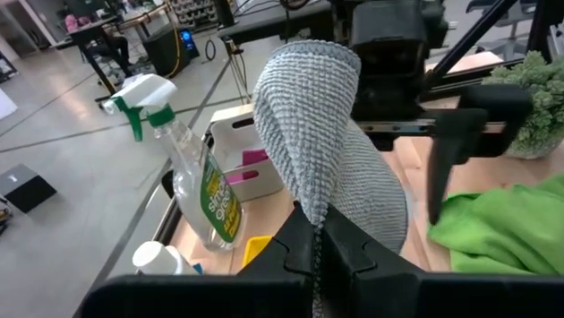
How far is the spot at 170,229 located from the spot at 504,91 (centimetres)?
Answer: 51.1 centimetres or so.
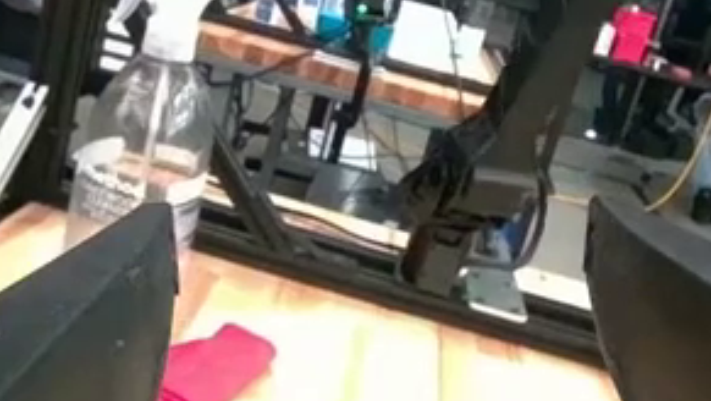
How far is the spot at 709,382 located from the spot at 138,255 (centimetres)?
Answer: 6.0 centimetres or so.
